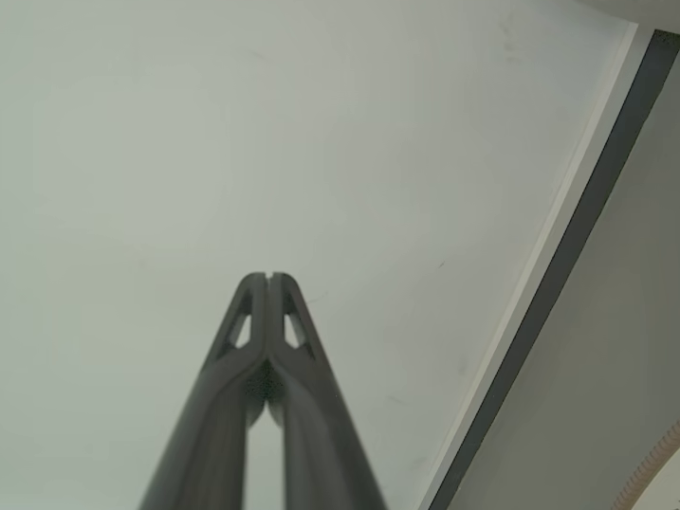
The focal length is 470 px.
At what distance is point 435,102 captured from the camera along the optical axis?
55.5 cm

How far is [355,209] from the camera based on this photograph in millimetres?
607

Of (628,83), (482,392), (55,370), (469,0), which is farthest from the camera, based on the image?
(482,392)

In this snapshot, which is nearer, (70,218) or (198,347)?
(70,218)

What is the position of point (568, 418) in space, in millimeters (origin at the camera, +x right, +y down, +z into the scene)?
(329, 238, 712)

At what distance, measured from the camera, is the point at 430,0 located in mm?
495

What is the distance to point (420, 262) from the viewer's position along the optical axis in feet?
2.202

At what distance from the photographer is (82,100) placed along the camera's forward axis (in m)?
0.472

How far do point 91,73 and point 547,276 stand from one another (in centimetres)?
66.1

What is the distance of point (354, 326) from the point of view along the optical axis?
71.3 cm

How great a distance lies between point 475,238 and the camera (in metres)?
0.667

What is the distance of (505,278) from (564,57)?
0.304 meters

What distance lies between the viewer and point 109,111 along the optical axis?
48.5 cm

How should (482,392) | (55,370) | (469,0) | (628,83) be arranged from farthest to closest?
(482,392)
(55,370)
(628,83)
(469,0)

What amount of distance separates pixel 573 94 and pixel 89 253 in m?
0.631

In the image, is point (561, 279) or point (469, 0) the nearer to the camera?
point (469, 0)

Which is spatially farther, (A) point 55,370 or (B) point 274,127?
(A) point 55,370

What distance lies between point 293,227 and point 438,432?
0.524 metres

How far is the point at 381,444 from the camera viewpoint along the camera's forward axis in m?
0.880

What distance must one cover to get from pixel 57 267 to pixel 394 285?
18.34 inches

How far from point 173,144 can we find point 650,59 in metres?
0.559

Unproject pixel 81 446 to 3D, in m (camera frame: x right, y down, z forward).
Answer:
(-0.453, 0.339, 0.751)

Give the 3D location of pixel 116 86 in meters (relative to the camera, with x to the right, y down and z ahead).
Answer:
(-0.242, -0.184, 0.473)
